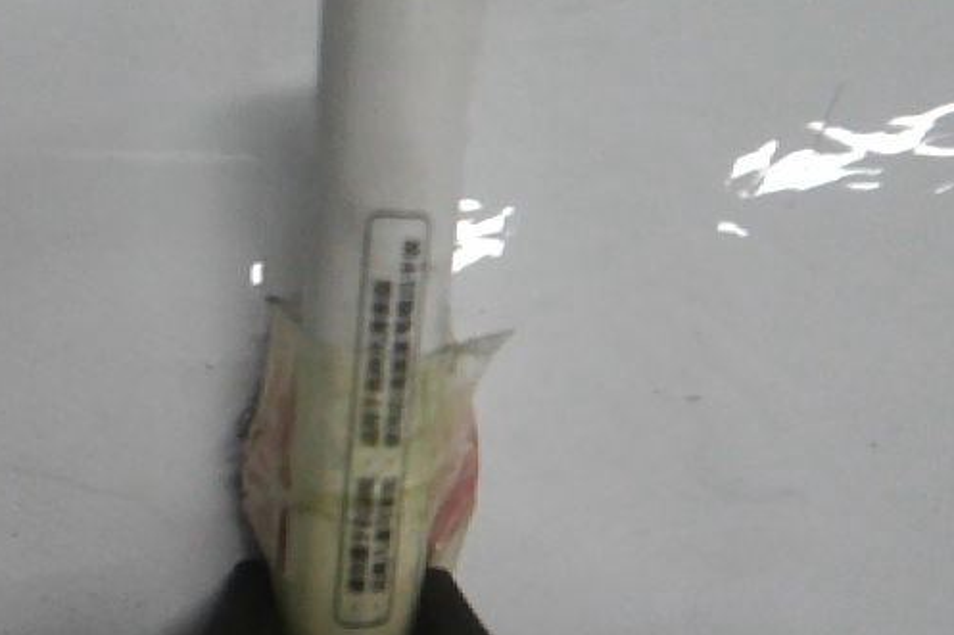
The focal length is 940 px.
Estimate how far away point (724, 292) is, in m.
0.128
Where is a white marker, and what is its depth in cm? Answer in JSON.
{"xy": [402, 10], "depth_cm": 8.2}
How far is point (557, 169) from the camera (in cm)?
12.0
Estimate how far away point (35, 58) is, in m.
0.107
